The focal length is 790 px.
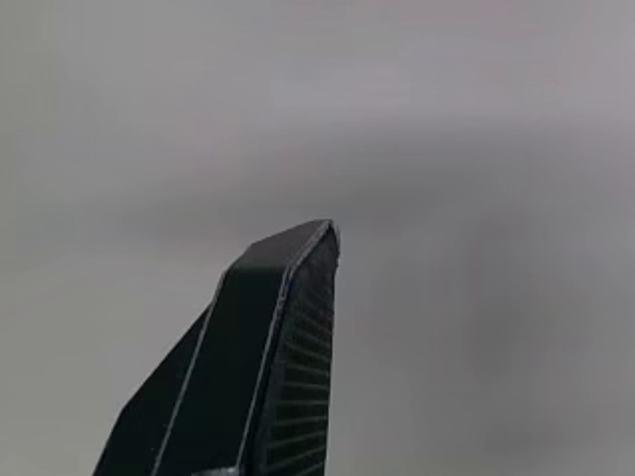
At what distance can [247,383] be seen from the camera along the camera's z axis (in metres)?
0.066

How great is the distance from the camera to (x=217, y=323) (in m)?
0.073

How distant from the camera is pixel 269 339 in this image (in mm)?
70

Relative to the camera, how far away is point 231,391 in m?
0.066

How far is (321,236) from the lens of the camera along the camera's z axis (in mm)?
92

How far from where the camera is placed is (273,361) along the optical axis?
0.224 feet

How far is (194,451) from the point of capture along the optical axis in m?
0.062
